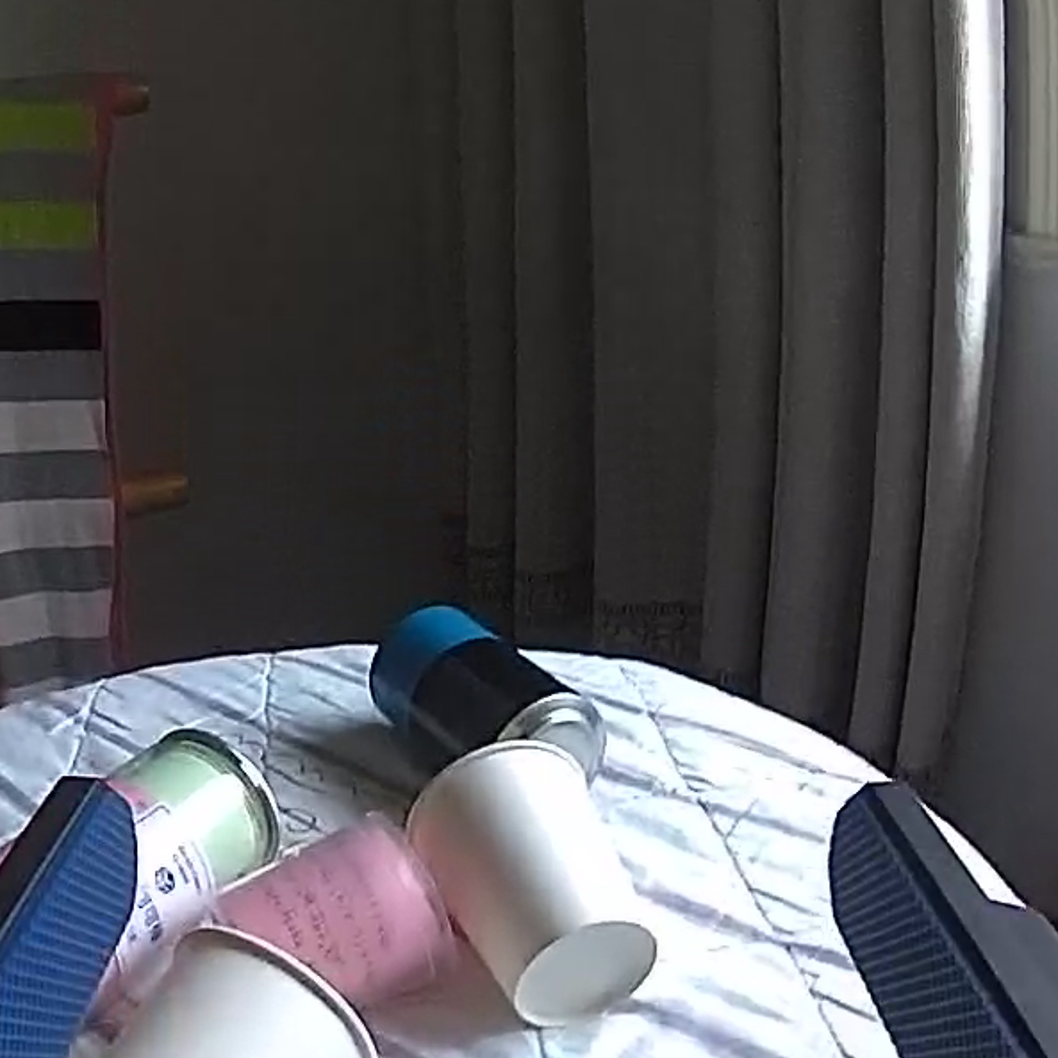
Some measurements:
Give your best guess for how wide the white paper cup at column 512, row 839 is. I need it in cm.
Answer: approximately 5.9 cm
